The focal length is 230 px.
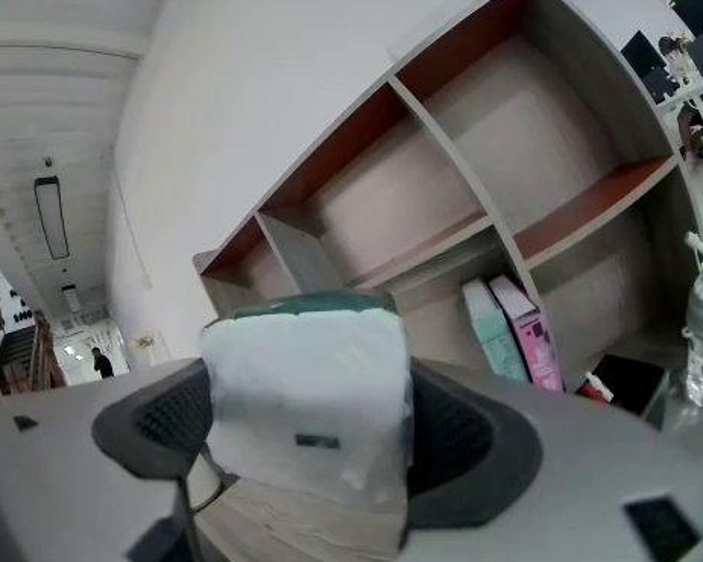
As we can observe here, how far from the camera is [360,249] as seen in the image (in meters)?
0.47

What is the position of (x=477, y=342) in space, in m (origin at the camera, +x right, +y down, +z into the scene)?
(0.234, 0.116, 0.416)

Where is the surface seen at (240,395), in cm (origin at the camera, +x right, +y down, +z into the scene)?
(-3.9, 4.4, 7.6)

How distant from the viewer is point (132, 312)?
161.0cm

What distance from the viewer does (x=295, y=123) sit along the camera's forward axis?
17.04 inches

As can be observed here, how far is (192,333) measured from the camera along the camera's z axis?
3.221 feet

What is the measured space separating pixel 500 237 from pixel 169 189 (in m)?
1.13

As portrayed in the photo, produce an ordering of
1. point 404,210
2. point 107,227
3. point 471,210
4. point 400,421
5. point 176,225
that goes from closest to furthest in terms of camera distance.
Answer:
point 400,421
point 471,210
point 404,210
point 176,225
point 107,227

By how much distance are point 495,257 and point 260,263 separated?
543mm

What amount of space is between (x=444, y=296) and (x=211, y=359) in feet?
1.34

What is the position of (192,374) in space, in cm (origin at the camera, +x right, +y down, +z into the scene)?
(-5.3, 3.5, 6.6)

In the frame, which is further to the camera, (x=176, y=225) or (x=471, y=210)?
(x=176, y=225)

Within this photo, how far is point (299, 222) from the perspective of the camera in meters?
0.47

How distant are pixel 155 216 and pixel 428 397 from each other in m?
1.33

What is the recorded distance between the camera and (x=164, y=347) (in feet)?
4.29

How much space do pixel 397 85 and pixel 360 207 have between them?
0.23 m

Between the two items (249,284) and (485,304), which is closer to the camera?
(485,304)

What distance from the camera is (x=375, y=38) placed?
0.30 meters

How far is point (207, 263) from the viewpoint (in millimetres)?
504

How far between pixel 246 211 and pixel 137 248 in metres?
1.27

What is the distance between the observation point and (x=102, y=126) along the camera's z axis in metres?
0.85

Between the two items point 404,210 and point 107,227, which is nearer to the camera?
point 404,210

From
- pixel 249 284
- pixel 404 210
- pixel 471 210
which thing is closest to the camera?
pixel 471 210
